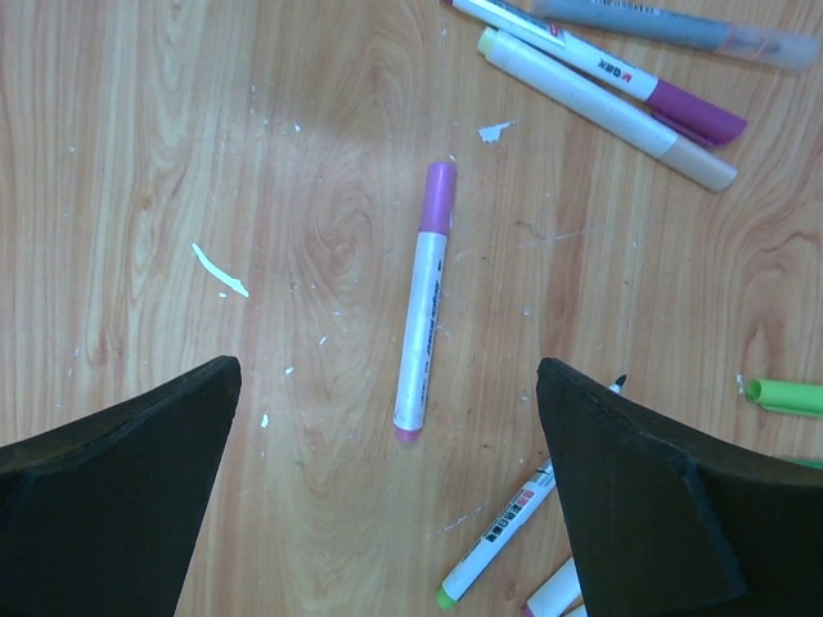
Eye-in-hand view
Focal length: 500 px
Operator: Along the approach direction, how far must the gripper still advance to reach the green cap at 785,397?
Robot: around 2.8 centimeters
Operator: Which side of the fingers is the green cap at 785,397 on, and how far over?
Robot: right by 17.2 centimeters
